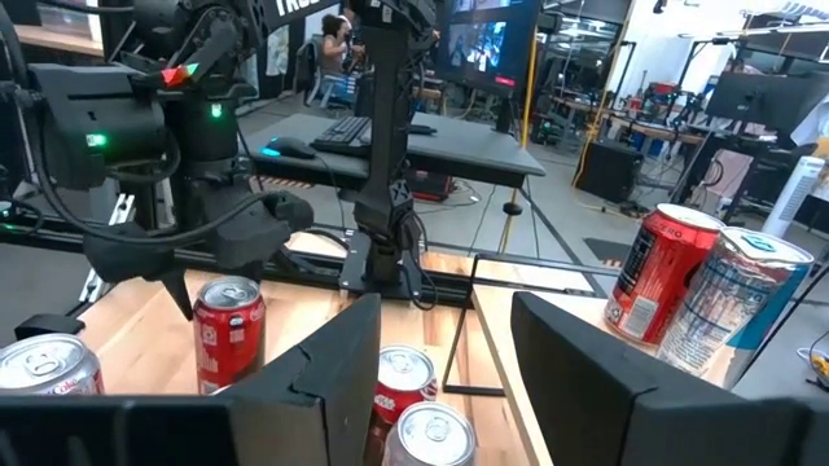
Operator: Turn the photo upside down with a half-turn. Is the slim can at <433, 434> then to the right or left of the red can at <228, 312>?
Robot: left
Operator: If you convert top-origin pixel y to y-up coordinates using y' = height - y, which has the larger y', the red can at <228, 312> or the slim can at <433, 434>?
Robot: the red can
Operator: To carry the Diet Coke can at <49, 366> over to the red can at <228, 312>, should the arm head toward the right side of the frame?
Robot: yes
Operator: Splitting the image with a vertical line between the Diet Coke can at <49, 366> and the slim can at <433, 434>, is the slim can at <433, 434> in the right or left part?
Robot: right
